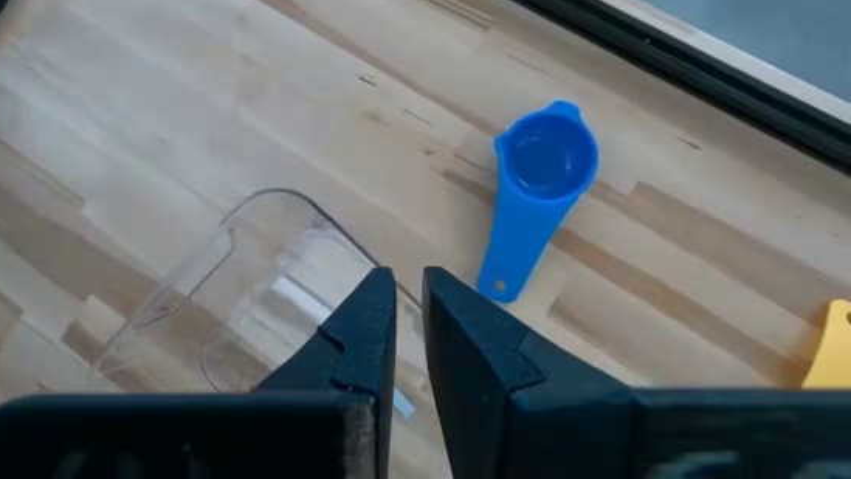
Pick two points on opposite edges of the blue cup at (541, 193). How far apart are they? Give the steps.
True size: about 11.0 cm
Edges: (532, 271), (552, 103)
Size in pixels = sqrt((552 - 532)^2 + (271 - 103)^2) = 169 px
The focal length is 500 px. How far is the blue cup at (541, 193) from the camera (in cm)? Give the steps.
Depth = focal length * true size / size in pixels = 500 * 11.0 / 169 = 32.5 cm
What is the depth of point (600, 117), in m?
0.355
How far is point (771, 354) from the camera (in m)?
0.323
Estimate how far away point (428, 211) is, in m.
0.365
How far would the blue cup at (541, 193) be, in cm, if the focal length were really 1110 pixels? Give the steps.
Depth = focal length * true size / size in pixels = 1110 * 11.0 / 169 = 72.2 cm
